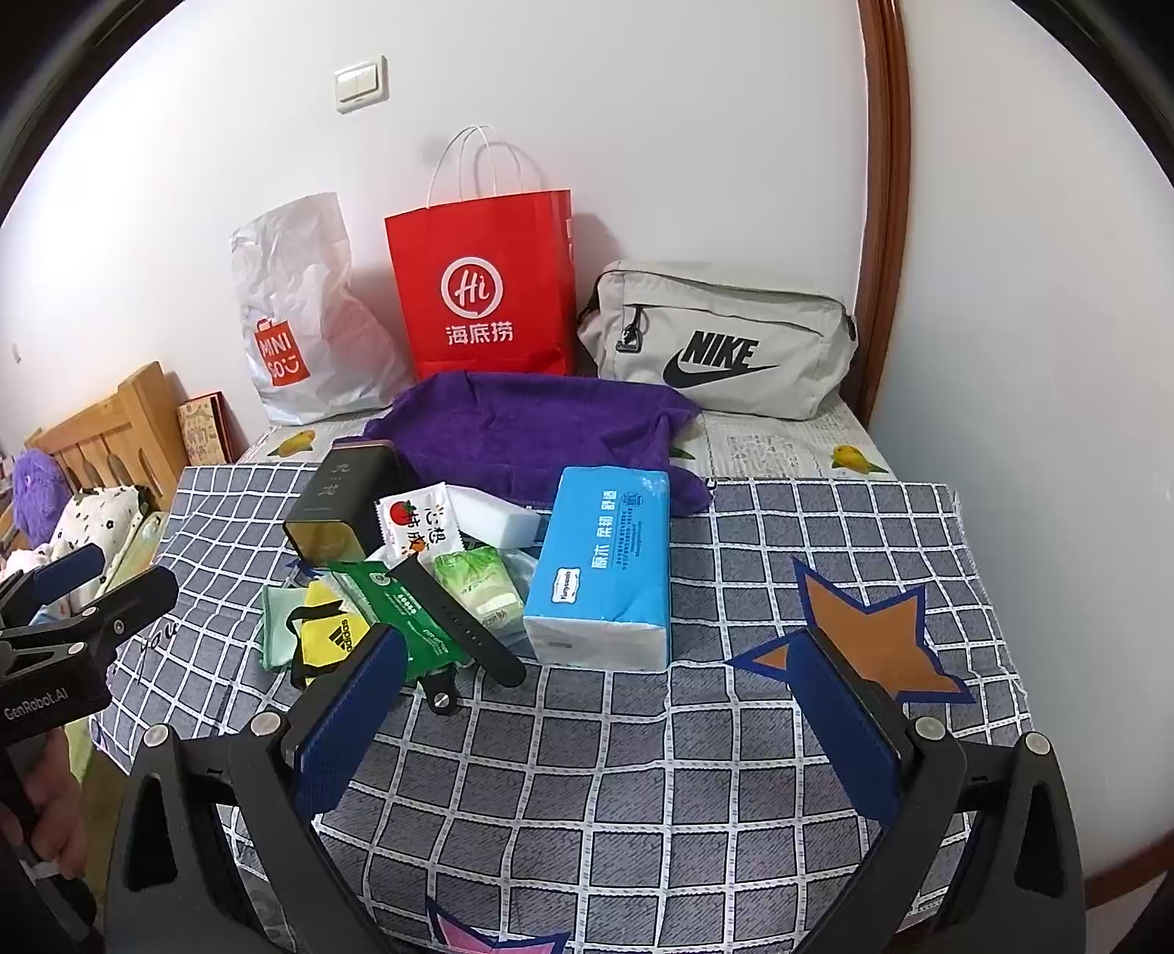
If a strip of tape covers one side edge of the picture far enough to hide the blue tissue pack but not the fruit-print packet near (x=417, y=521), which edge is it on: right or left?
A. left B. right
B
In the horizontal range covered by the blue tissue pack and the fruit-print packet near (x=417, y=521), is the blue tissue pack at the left or right end?
A. left B. right
B
